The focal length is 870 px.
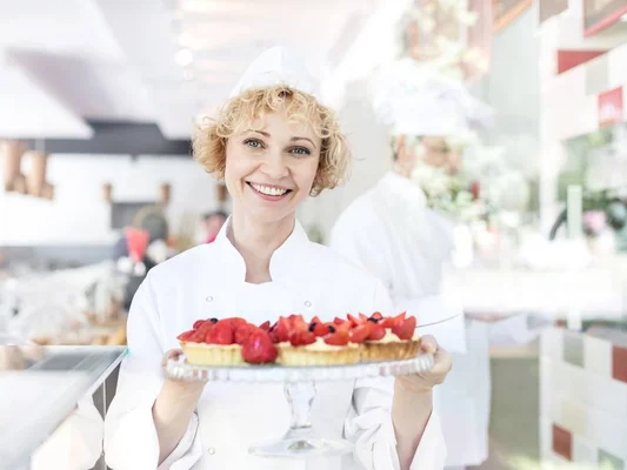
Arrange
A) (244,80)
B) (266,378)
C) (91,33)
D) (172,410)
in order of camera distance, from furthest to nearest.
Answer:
(91,33)
(244,80)
(172,410)
(266,378)

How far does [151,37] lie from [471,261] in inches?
87.5

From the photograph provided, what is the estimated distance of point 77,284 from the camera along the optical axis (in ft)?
17.8

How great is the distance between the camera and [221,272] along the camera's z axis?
1585 mm

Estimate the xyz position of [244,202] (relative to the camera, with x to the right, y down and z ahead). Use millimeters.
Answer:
(-119, -55, 1487)

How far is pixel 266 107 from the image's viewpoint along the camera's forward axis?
1502mm

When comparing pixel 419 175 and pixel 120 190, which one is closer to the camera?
pixel 419 175

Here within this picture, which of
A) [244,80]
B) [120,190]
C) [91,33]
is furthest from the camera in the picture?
[120,190]

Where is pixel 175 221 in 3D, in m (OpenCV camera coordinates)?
(-1.38, -0.14, 8.70)

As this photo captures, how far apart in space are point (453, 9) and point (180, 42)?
5.28 feet

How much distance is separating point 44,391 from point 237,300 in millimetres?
404

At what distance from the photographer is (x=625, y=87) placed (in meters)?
2.57

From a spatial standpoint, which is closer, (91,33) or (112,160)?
(91,33)

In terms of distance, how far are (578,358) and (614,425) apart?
0.25 meters

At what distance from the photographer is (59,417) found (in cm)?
117

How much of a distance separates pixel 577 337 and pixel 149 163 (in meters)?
6.49

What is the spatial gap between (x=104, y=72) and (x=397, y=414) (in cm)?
610

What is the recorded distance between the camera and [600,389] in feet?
8.98

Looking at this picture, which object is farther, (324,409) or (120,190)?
(120,190)

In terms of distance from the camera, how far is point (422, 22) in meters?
2.84

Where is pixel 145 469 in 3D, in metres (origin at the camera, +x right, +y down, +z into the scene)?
(-0.26, 0.37, 1.36)

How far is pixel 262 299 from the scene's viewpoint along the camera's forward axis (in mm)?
1591

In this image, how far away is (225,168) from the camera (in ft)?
5.34
